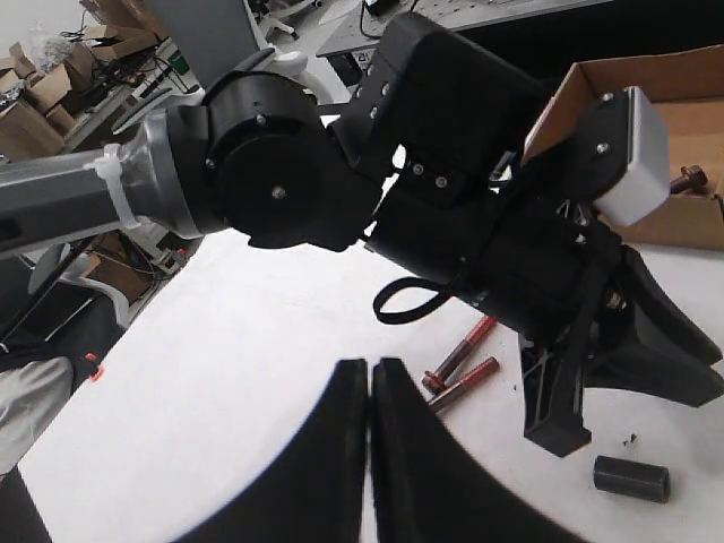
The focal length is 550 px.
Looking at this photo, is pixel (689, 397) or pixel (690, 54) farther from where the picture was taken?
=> pixel (690, 54)
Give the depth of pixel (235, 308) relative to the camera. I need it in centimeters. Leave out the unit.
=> 59.5
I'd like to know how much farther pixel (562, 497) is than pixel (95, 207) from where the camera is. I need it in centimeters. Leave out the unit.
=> 7.4
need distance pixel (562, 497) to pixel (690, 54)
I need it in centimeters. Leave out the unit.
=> 31.6
